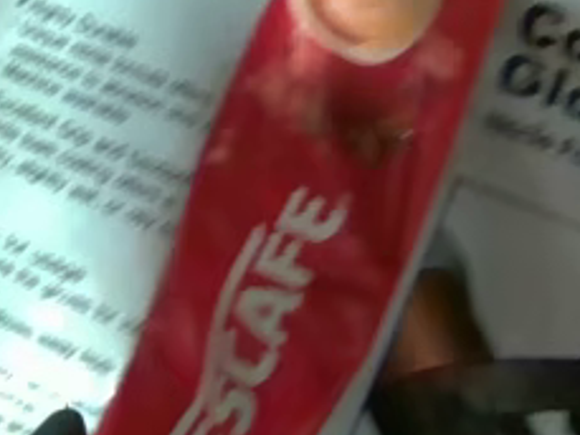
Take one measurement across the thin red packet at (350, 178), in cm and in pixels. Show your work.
True span ≈ 3.0 cm
Endpoints: (215, 127), (430, 209)
Span in the image = √((430 - 215)² + (209 - 127)²) = 230 px
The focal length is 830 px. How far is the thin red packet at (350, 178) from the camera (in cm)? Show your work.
Distance from the camera = focal length · true span / span in the image = 830 · 3.0 / 230 = 10.8 cm
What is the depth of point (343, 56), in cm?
10.1
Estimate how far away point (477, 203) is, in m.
0.106
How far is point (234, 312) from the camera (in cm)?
10.3
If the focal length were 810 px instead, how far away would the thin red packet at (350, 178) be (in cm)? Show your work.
Distance from the camera = focal length · true span / span in the image = 810 · 3.0 / 230 = 10.6 cm
